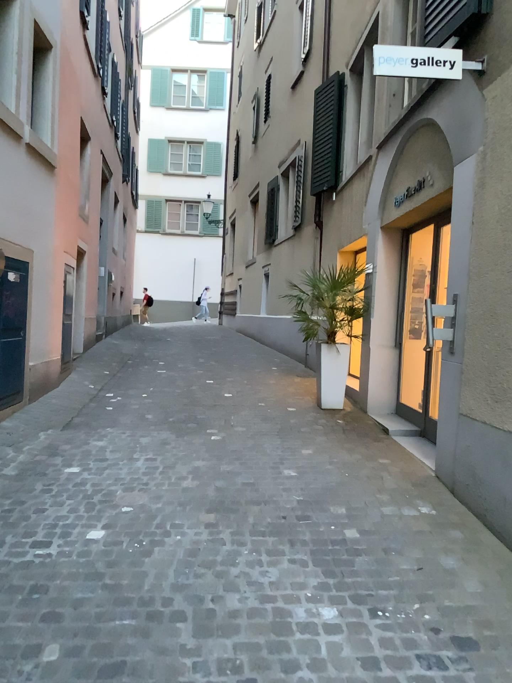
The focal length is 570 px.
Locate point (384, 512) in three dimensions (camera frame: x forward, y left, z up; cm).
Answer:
(329, -75, -103)

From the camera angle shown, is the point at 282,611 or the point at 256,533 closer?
the point at 282,611

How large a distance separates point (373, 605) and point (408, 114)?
377cm

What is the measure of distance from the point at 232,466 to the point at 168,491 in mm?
614

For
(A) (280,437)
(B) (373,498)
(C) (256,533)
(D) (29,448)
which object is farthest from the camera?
(A) (280,437)

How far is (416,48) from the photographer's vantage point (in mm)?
3670

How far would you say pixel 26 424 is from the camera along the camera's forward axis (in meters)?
4.78

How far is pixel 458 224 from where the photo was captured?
12.3 ft

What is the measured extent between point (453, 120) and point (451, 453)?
238cm

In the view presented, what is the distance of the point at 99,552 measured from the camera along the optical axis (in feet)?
8.82

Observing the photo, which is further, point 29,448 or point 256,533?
point 29,448

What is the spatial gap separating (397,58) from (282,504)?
285cm

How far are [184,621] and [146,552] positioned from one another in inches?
22.9

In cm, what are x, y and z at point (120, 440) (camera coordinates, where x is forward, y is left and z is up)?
(449, 107, -84)

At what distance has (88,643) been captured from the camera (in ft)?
6.69

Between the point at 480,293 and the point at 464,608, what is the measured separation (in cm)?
189

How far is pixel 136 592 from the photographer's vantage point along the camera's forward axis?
7.78ft

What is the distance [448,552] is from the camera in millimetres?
2836

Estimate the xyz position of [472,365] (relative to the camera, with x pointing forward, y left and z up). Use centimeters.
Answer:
(356, -136, -20)

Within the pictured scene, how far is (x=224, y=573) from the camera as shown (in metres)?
2.55

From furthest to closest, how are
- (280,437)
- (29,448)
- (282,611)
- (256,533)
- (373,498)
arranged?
1. (280,437)
2. (29,448)
3. (373,498)
4. (256,533)
5. (282,611)

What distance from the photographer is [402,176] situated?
4.93 meters
